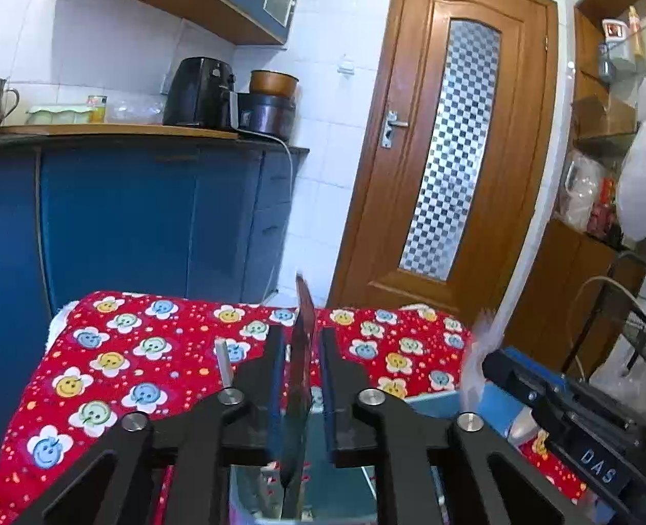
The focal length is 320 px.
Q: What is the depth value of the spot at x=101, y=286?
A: 57.4 centimetres
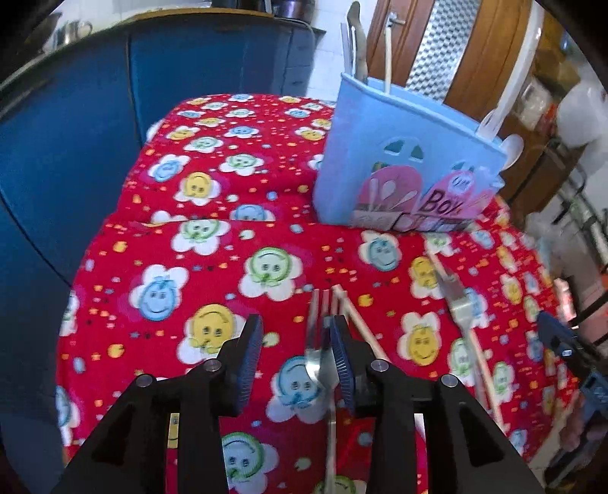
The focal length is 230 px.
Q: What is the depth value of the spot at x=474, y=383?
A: 11.9 centimetres
